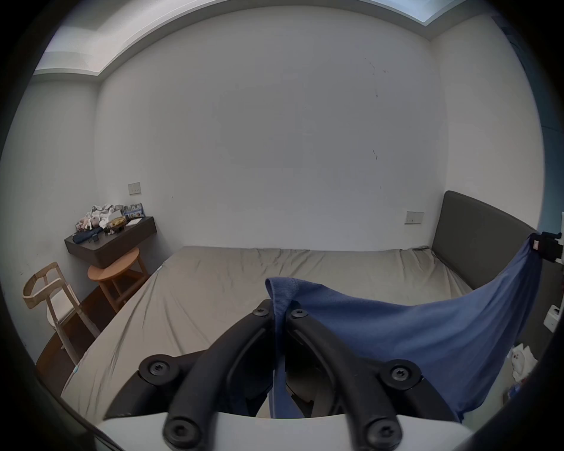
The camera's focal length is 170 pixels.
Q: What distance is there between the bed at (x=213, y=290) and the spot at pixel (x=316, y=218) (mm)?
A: 720 mm
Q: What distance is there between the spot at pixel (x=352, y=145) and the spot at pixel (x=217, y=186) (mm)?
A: 864 mm
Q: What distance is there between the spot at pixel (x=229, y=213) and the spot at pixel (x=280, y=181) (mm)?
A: 390 mm
